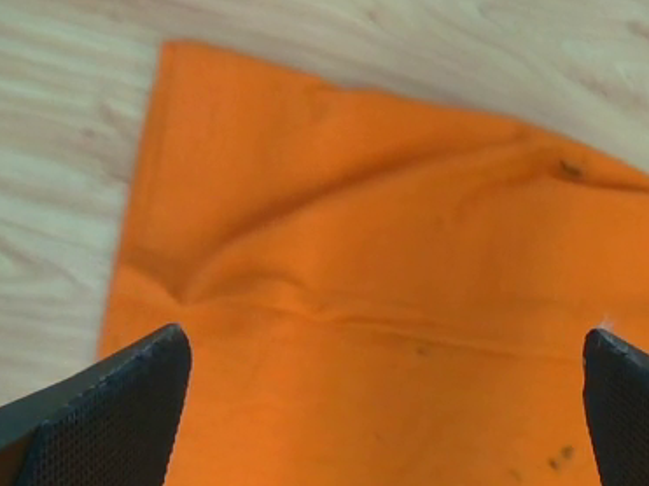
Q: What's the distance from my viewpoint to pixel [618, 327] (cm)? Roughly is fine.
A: It's 34 cm away.
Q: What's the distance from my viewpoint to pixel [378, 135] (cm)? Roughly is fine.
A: It's 33 cm away.
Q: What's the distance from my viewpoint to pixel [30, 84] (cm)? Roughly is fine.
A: It's 33 cm away.
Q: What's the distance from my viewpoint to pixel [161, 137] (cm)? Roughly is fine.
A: It's 33 cm away.
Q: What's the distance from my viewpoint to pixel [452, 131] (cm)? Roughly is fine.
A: It's 34 cm away.
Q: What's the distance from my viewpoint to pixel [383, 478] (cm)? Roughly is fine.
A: It's 33 cm away.
